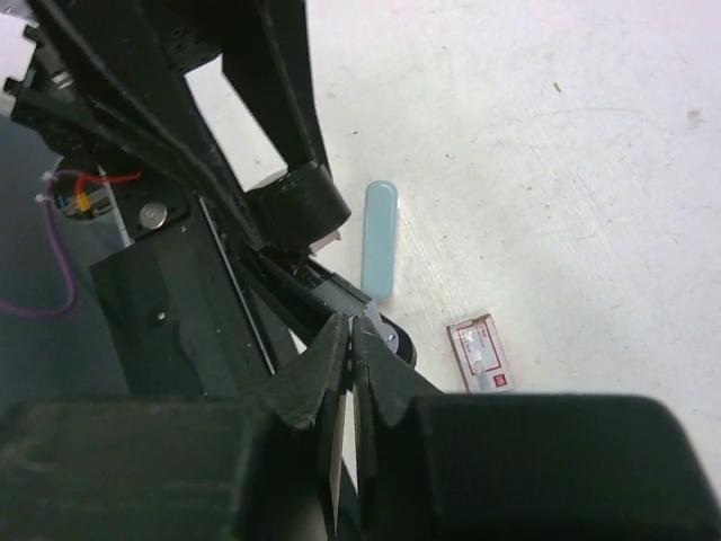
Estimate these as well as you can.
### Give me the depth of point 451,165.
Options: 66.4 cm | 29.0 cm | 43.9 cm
43.9 cm

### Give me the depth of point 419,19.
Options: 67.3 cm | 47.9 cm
47.9 cm

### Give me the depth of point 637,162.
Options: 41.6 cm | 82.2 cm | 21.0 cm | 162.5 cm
41.6 cm

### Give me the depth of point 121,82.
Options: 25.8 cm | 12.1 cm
12.1 cm

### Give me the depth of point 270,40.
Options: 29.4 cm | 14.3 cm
14.3 cm

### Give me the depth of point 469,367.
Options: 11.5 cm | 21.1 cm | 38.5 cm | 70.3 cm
38.5 cm

